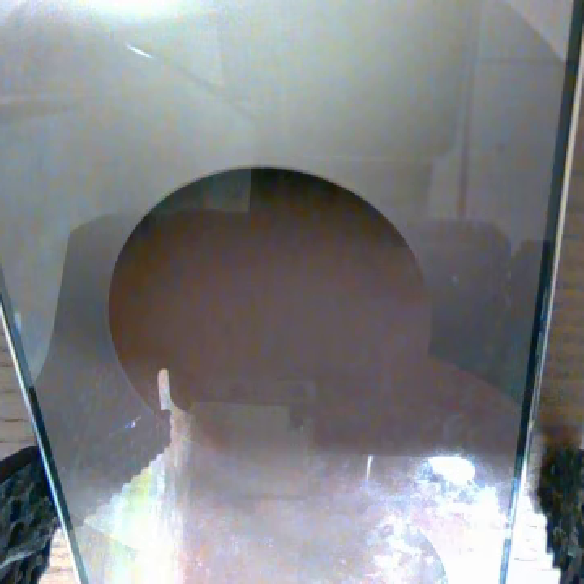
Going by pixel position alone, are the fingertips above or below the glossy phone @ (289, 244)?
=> Below
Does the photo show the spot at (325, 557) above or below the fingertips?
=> Below
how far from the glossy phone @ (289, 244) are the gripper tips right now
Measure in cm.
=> About 4.8 cm
